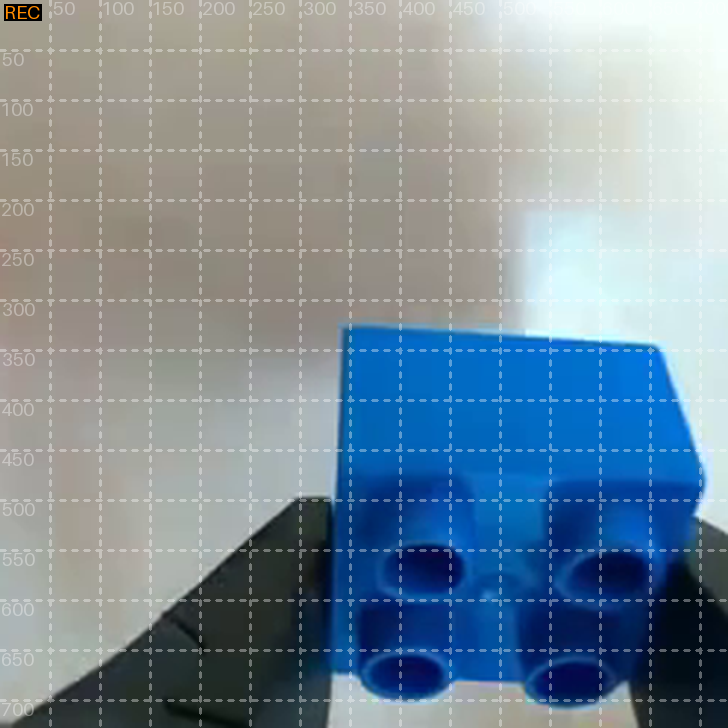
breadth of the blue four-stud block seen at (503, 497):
1.2 in
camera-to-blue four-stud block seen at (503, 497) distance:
3.2 in
